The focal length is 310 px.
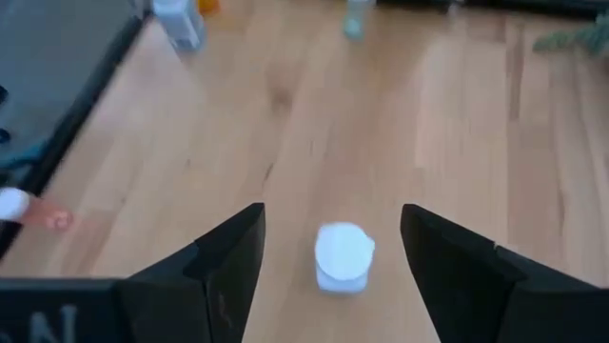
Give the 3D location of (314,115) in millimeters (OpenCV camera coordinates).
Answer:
(14, -61, 352)

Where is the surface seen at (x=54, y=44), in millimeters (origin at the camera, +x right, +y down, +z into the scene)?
(-1299, -653, 1595)

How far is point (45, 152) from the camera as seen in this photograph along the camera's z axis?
0.346 meters

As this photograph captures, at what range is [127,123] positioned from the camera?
1.185 feet

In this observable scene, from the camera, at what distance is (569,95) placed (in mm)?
346

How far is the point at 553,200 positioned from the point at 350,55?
269mm

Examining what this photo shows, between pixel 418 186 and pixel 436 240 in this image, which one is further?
pixel 418 186

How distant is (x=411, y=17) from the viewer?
0.409m

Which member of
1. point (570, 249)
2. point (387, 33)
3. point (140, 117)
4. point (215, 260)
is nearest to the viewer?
point (215, 260)

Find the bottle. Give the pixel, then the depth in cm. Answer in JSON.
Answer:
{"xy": [343, 256], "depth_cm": 20.5}

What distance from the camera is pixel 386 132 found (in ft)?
1.112

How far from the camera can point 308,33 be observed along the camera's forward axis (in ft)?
1.329

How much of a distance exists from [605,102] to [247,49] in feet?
1.383

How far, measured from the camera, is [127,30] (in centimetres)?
42.6

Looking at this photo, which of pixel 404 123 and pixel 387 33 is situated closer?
pixel 404 123

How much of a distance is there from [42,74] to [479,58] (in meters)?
1.916

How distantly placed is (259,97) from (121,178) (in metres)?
0.177

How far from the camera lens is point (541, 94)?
34.9 centimetres
